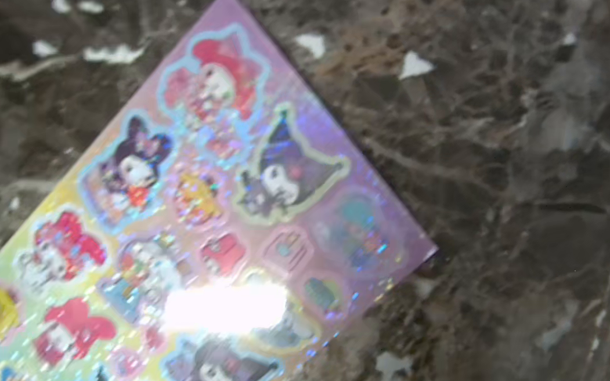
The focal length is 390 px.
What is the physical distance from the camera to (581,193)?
0.098 meters

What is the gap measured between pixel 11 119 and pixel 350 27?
10.7cm

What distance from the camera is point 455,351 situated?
108mm

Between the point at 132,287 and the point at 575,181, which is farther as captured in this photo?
the point at 132,287

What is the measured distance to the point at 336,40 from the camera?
10.9 cm

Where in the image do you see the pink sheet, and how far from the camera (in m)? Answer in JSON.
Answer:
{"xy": [173, 261], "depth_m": 0.123}

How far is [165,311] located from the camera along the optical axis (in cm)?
12.4

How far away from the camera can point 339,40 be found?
4.29 inches

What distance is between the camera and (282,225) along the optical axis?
0.115 metres

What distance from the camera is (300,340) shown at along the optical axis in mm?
116

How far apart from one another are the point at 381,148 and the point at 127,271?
86mm

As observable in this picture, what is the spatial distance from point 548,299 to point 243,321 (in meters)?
0.089

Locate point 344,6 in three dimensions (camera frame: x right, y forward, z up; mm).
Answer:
(11, 108, 45)

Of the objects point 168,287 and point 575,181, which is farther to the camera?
point 168,287

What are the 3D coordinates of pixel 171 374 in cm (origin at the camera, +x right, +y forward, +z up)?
(-4.3, 12.6, -5.6)

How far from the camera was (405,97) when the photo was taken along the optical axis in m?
0.106
